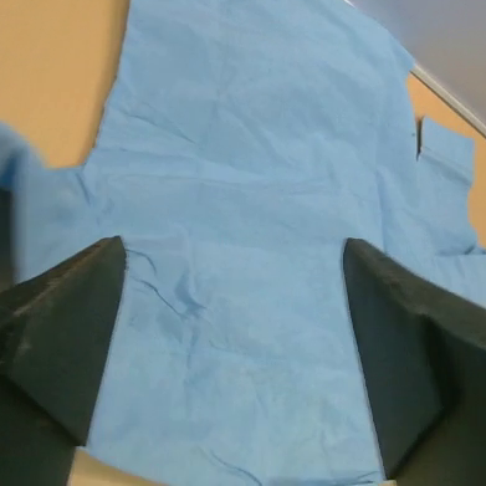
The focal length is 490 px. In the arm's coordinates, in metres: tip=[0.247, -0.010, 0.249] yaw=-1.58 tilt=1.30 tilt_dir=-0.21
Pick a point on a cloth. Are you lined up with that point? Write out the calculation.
Cloth: at (255, 147)
Where the gripper would land if it went straight down: (38, 316)
Offset right in the image: about 0.183 m
Offset up in the image: about 0.177 m
Image right, in the arm's axes = (cos(yaw), sin(yaw)) = (cos(-1.58), sin(-1.58)) = (-0.009, -1.000)
Image up, in the arm's axes = (-sin(yaw), cos(yaw)) = (1.000, -0.009)
Move = offset right * image right + offset up * image up = 0.183 * (-0.009, -1.000) + 0.177 * (1.000, -0.009) = (0.175, -0.185) m
Goal = tip + move = (0.247, -0.010) + (0.175, -0.185) = (0.422, -0.195) m
Distance to move = sqrt(0.175^2 + (-0.185)^2) = 0.255 m
Lined up (within 0.02 m)? 0.255 >= 0.02, so no
